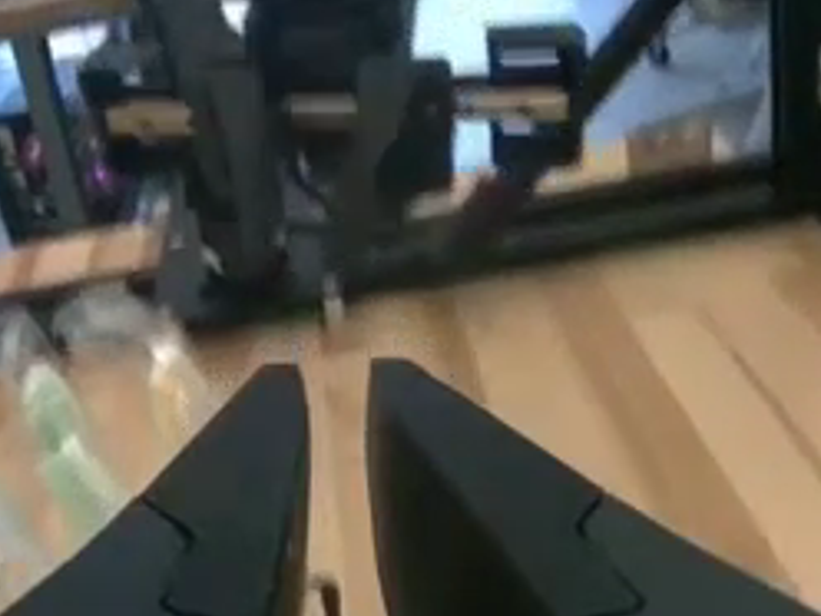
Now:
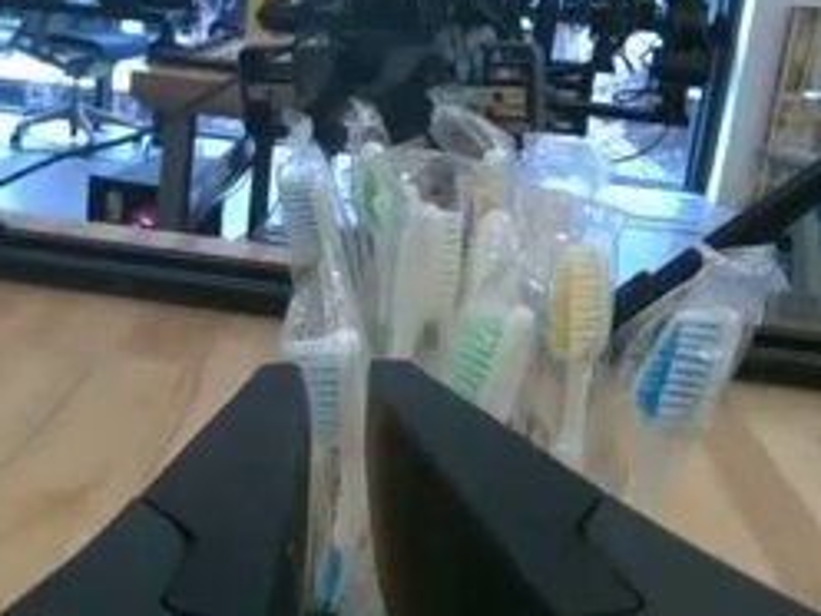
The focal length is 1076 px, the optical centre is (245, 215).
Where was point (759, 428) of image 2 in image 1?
[641, 316]
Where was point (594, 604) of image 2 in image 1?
on the gripper
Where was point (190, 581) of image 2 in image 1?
on the gripper
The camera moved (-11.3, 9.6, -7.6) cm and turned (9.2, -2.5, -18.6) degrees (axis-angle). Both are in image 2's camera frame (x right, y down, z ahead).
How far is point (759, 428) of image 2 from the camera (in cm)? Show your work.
Same point in image 1: (641, 316)
Lens distortion: small
Corrected for the turn = (641, 316) rotated by (-9.2, 2.5, 18.6) degrees = (626, 632)
Parallax in y = 632 - 428 = 204 px
Pixels from centre = 632 - 215 = 417 px
Depth = (focal length × move down - pixels from centre × move ahead) / parallax = (1076 × 9.6 - 417 × (-7.6)) / 204 = (10329.6 - (-3169.2)) / 204 = 13498.8 / 204 = 66.2 cm
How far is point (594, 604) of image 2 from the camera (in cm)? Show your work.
Same point in image 1: it moves with the camera, so can't triangulate
Depth by eye ≈ 6.0 cm
